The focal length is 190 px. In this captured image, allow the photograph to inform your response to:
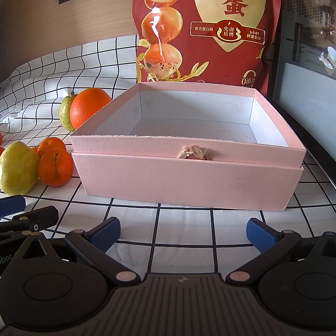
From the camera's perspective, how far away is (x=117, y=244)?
0.469 ft

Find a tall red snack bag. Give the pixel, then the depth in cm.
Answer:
(204, 39), 25.0 cm

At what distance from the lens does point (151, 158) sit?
14.5cm

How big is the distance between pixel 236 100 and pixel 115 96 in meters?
0.249

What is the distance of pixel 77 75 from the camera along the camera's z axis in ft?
1.261

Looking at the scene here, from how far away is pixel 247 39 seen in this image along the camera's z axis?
0.752 feet

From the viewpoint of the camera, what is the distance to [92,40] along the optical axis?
364 millimetres

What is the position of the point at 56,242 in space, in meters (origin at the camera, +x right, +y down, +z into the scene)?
(-0.053, 0.034, 0.075)

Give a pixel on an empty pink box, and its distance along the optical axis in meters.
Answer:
[189, 178], 0.150 meters

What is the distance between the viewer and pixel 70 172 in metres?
0.199

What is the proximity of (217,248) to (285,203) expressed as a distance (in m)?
0.075

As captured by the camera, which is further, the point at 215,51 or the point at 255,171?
the point at 215,51

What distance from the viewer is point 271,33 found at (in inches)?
8.69

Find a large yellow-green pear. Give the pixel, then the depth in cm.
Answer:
[17,169], 16.3 cm

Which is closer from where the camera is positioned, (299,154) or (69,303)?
(69,303)

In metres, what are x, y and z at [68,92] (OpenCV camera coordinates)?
(-0.224, -0.170, 0.367)

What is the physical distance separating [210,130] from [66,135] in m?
0.250

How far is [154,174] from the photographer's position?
0.155 metres

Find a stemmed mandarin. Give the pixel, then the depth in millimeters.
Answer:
(56, 168), 184 millimeters

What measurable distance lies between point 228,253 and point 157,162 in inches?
3.48

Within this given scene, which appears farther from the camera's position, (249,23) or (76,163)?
(249,23)
